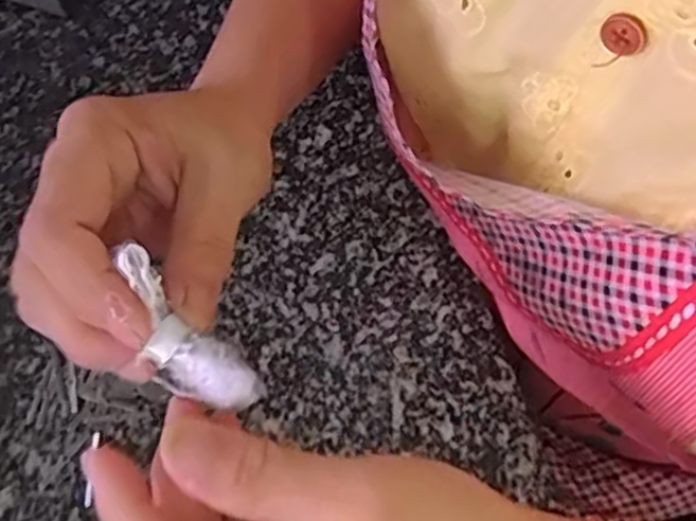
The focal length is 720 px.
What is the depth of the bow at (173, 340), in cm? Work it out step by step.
Edges: (114, 248), (257, 402)
Real span ≈ 5.5 cm
Apparent span = √((257 − 114)² + (402 − 248)²) = 210 px
Depth = focal length × real span ÷ apparent span = 720 × 5.5 ÷ 210 = 18.9 cm
